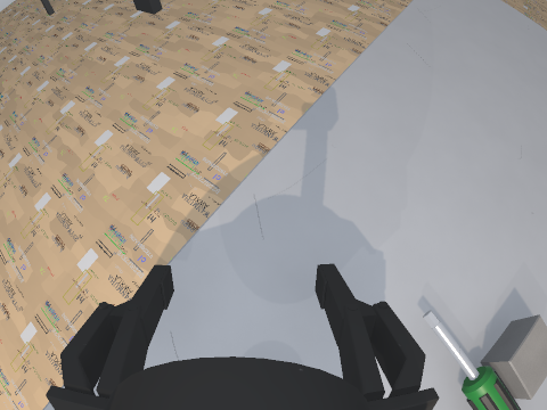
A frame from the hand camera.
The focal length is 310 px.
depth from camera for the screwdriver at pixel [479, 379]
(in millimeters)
142 mm.

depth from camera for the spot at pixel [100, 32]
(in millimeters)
1533 mm.

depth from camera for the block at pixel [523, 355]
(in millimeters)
134 mm.

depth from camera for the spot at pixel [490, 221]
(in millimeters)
209 mm.

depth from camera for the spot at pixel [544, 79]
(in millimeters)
296 mm.

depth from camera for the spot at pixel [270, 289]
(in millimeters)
190 mm.

